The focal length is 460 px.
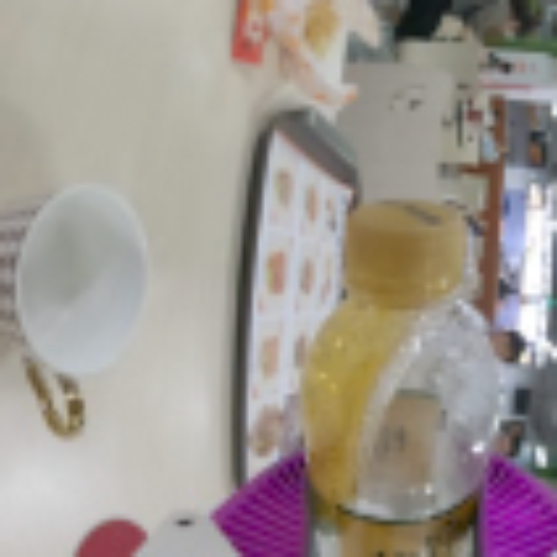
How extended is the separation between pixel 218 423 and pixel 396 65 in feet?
2.294

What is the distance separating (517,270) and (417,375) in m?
7.618

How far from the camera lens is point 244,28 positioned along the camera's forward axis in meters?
0.354

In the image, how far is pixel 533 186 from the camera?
6.445 metres

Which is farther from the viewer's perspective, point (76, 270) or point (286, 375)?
point (286, 375)

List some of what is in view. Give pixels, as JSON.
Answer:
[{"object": "white table", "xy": [23, 7]}, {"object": "clear plastic bottle", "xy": [401, 365]}]

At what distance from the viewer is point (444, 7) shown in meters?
2.069

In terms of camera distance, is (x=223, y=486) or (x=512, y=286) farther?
(x=512, y=286)

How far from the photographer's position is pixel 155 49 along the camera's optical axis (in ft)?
0.908

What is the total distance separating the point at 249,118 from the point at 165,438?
28.2 cm

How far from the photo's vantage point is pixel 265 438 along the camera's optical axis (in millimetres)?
466

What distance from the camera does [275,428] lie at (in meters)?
0.490

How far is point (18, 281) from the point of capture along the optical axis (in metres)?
0.151

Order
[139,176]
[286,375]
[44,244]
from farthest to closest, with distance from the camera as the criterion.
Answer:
[286,375], [139,176], [44,244]

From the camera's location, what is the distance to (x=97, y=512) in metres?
0.255

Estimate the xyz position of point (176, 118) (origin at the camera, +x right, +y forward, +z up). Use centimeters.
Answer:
(-7.9, 31.3, 11.3)

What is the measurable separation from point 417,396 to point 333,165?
1.676 ft

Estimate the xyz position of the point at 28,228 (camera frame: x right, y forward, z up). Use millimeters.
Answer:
(-99, 157, 18)
